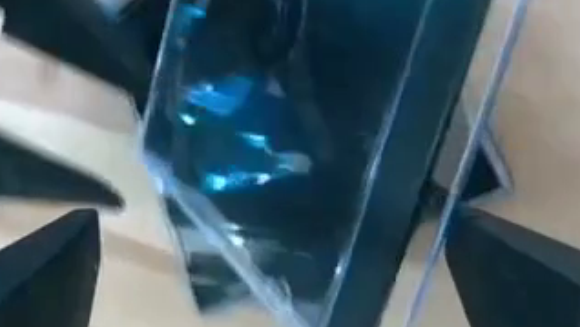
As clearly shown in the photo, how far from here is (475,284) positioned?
103 mm

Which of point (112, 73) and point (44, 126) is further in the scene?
point (44, 126)

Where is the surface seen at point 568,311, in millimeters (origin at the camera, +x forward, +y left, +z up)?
(81, -36, -19)

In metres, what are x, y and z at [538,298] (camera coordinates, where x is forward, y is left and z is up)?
(0.087, -0.034, -0.019)

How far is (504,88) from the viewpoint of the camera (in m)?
0.158

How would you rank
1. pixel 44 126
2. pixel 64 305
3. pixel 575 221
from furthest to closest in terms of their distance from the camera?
pixel 44 126 → pixel 575 221 → pixel 64 305

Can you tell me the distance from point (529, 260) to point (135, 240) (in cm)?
18.5

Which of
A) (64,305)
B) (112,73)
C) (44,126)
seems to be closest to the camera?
(64,305)

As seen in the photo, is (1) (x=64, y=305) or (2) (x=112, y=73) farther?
(2) (x=112, y=73)

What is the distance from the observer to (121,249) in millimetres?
249

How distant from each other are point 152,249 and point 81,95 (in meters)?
0.081

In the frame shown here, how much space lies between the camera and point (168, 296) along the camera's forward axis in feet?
0.762

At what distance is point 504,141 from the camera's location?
0.519ft

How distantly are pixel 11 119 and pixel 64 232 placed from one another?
23.9 centimetres

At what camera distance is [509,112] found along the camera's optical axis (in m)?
0.157

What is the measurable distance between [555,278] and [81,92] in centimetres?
22.9

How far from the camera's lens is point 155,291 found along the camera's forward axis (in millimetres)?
236

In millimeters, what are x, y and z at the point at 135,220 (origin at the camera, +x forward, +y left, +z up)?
(244, 65, -23)

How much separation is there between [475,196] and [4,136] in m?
0.145

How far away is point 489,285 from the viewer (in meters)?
0.099

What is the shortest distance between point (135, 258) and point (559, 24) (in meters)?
0.176

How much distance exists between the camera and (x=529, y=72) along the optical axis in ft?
0.504

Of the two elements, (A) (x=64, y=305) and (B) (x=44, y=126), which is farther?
(B) (x=44, y=126)
